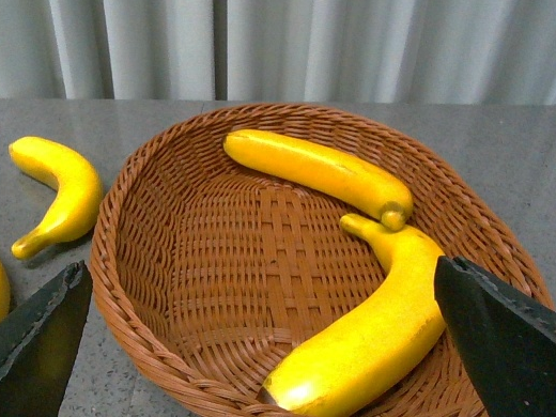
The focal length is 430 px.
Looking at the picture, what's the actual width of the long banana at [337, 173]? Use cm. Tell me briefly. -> Width-wise, the long banana at [337, 173] comes in at 3.8 cm.
